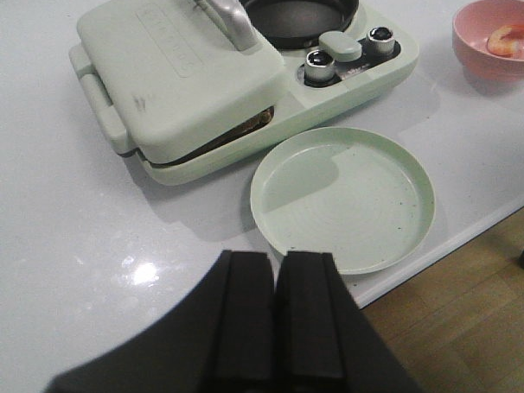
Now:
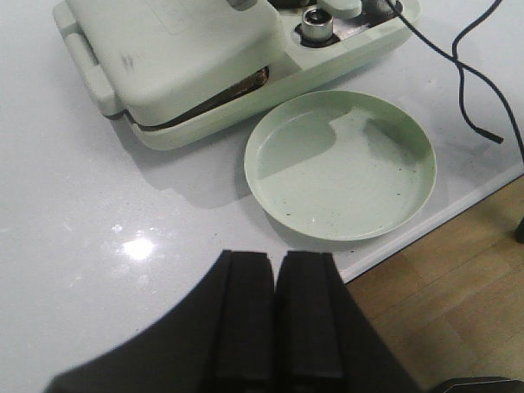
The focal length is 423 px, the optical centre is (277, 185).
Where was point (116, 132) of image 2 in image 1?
[127, 168]
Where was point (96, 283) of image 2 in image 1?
[106, 316]
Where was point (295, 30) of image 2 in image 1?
[298, 70]
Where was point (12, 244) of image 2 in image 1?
[26, 277]
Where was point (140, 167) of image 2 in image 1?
[150, 202]
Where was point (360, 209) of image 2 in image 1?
[362, 243]
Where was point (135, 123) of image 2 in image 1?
[146, 161]
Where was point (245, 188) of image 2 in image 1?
[250, 222]
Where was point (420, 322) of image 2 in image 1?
[426, 351]
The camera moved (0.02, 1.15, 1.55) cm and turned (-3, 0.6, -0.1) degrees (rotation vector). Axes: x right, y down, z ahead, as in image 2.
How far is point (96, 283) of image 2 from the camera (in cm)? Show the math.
Same point in image 1: (106, 316)
Lens distortion: small
With the camera's turn undone = (106, 316) rotated by (3, -0.6, 0.1) degrees = (103, 292)
Parallax in y = 292 − 283 = 9 px, too small to triangulate
Depth ≈ 37.8 cm
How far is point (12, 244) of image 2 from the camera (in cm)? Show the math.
Same point in image 1: (26, 277)
Lens distortion: small
With the camera's turn undone = (26, 277) rotated by (3, -0.6, 0.1) degrees = (22, 254)
Parallax in x = 22 − 12 = 10 px
Pixels from centre = 22 − 277 = -255 px
Depth = (focal length × move right − pixels from centre × move ahead) / parallax = (423 × 0.02 − (-255) × 1.55) / 10 = (8.46 − (-395.25)) / 10 = 403.71 / 10 = 40.4 cm
